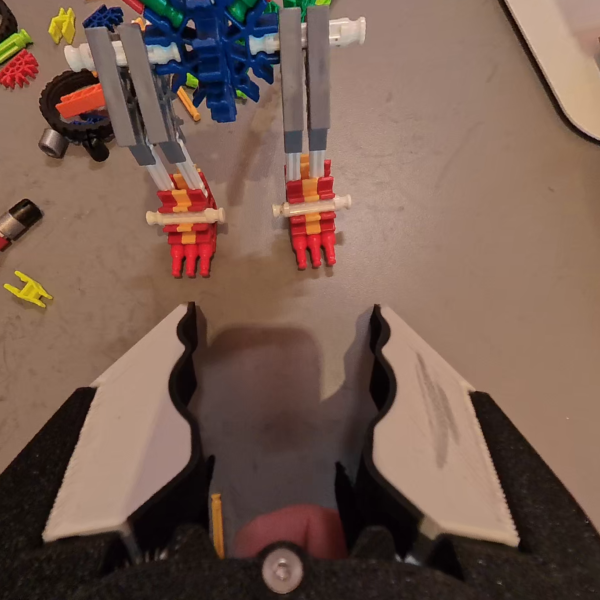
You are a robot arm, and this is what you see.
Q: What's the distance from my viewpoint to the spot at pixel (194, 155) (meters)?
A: Somewhere near 0.184 m.
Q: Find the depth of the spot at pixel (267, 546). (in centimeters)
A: The depth is 11.9 cm.
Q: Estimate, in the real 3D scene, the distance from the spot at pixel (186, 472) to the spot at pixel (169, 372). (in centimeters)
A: Estimated: 3.3 cm.
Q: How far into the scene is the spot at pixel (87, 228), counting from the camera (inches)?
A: The depth is 6.7 in.
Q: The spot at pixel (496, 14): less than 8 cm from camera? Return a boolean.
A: False
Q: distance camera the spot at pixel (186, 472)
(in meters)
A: About 0.065 m.
